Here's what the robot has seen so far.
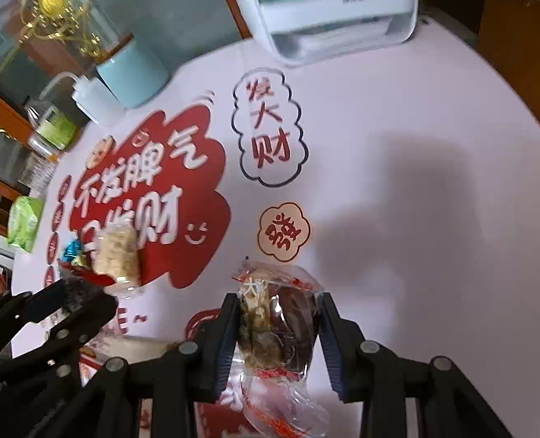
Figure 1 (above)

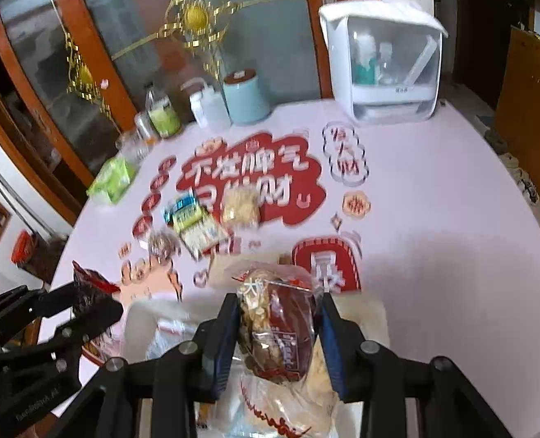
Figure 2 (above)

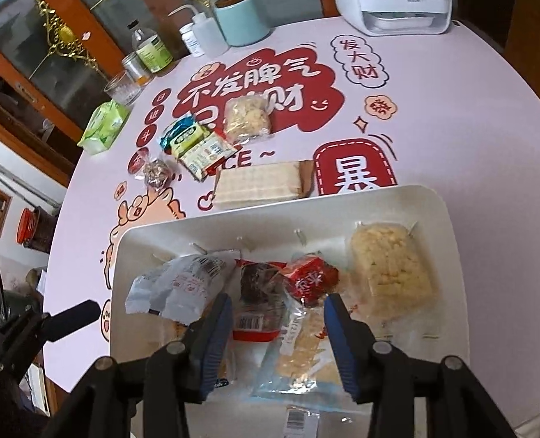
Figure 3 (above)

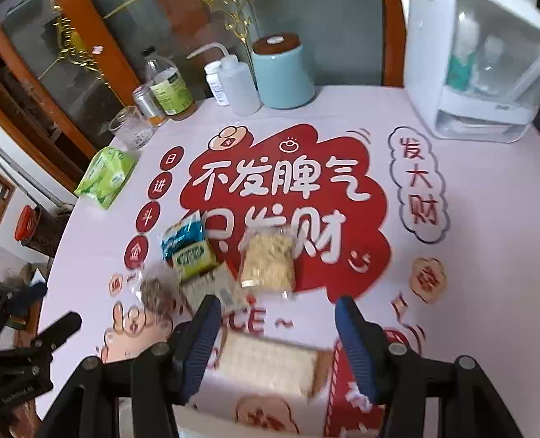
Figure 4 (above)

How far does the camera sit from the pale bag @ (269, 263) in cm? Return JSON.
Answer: {"result_cm": 28.2}
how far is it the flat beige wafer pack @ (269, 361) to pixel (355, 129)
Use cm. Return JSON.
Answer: {"result_cm": 37.6}
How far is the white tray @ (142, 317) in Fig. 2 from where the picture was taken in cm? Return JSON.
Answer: {"result_cm": 29.4}
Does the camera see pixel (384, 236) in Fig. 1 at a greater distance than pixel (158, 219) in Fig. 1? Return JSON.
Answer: {"result": false}
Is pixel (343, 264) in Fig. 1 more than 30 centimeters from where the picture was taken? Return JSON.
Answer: {"result": false}
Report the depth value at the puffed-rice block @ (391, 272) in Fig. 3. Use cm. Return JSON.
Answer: {"result_cm": 18.0}
